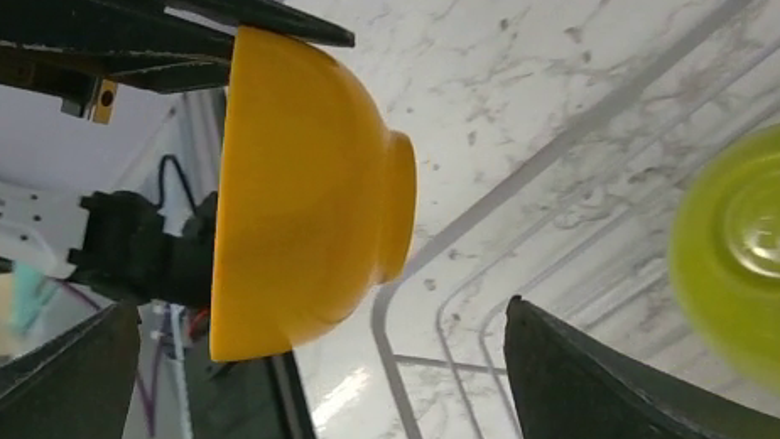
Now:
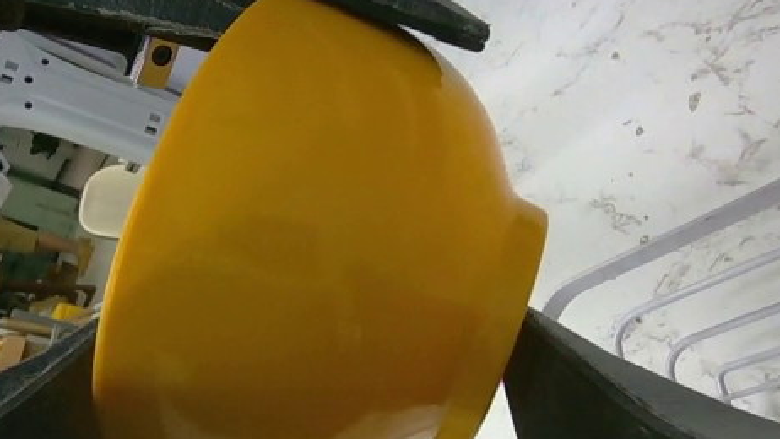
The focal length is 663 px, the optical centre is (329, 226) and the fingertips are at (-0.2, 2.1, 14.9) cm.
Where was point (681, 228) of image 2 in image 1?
[474, 235]
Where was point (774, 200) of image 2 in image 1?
[535, 202]
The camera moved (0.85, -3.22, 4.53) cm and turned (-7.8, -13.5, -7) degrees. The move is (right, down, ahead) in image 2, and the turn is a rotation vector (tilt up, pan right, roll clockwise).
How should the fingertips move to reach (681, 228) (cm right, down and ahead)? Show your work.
In image 1: (474, 235)
Lens distortion: small
Corrected for the turn = (474, 235) rotated by (7.8, 13.5, 7) degrees = (655, 171)
Shift in y = 171 - 228 = -57 px
Pixels from centre = 171 - 226 = -55 px
Depth = (focal length * move down - pixels from centre * move ahead) / shift = (663 * (-3.22) - (-55) * 4.53) / (-57) = (-2134.86 - (-249.15)) / (-57) = -1885.71 / (-57) = 33.1 cm
Right of the camera ≈ 17.8 cm
Down from the camera ≈ 0.1 cm
From the fingertips = (right, down, depth) - fingertips = (17.8, 0.1, 33.1) - (-0.2, 2.1, 14.9) = (18.0, -2.0, 18.2) cm
Would closing now pinch that exact spot? no
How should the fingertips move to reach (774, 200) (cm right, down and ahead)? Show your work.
In image 1: (535, 202)
Lens distortion: small
Corrected for the turn = (535, 202) rotated by (7.8, 13.5, 7) degrees = (735, 142)
Shift in y = 142 - 200 = -58 px
Pixels from centre = 142 - 226 = -84 px
Depth = (focal length * move down - pixels from centre * move ahead) / shift = (663 * (-3.22) - (-84) * 4.53) / (-58) = (-2134.86 - (-380.52)) / (-58) = -1754.34 / (-58) = 30.2 cm
Right of the camera ≈ 20.5 cm
Down from the camera ≈ -1.2 cm
From the fingertips = (right, down, depth) - fingertips = (20.5, -1.2, 30.2) - (-0.2, 2.1, 14.9) = (20.7, -3.3, 15.3) cm
Would closing now pinch that exact spot? no
